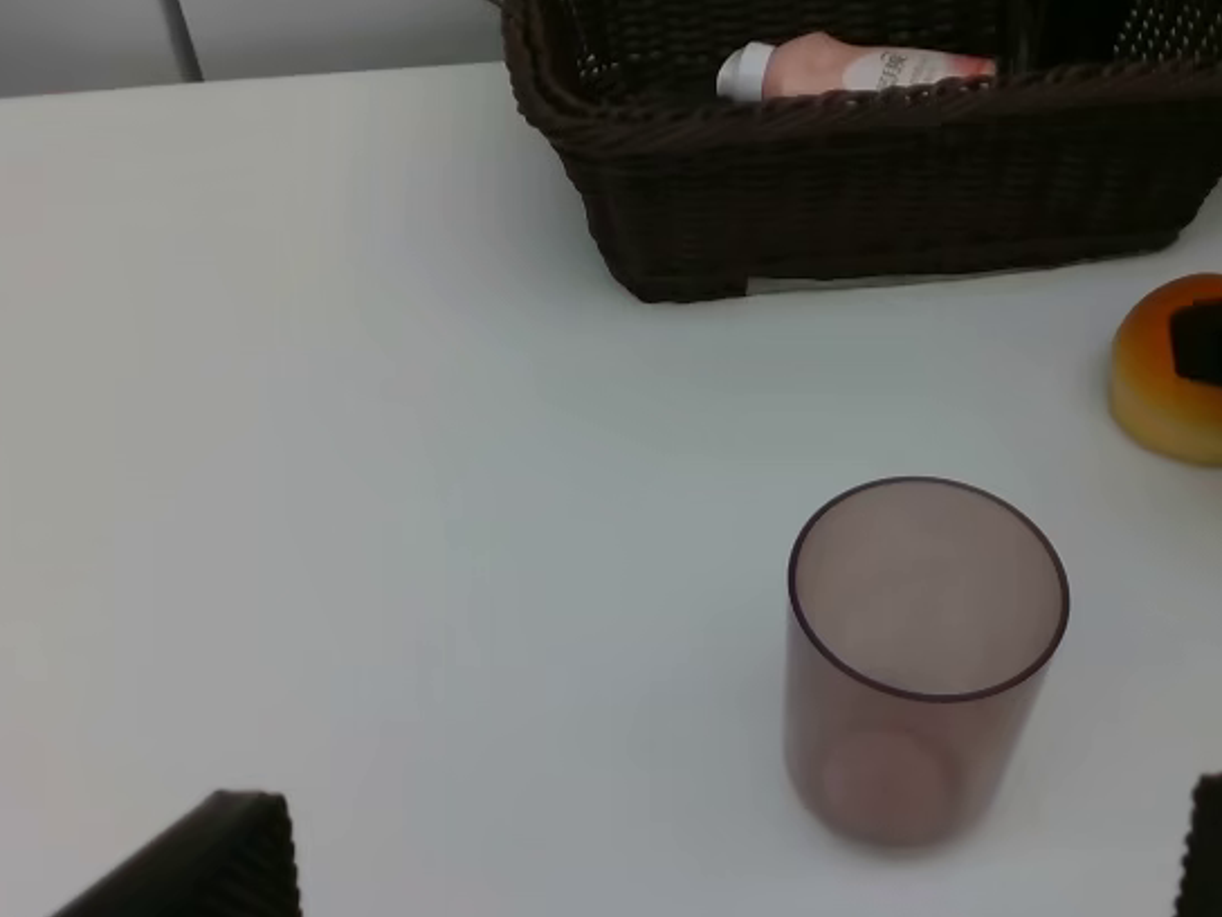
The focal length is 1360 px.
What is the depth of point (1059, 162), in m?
0.493
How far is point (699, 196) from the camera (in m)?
0.485
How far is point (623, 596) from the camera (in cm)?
44.8
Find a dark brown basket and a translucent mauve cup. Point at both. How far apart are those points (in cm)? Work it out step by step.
Dark brown basket: pixel (1090, 158), depth ≈ 49.3 cm
Translucent mauve cup: pixel (926, 587), depth ≈ 38.2 cm
Offset in the image plane ≈ 16.5 cm
Depth offset = 49.3 - 38.2 = 11.1 cm
Distance = √(offset in the image plane² + depth offset²) = √(16.5² + 11.1²) = 19.9 cm
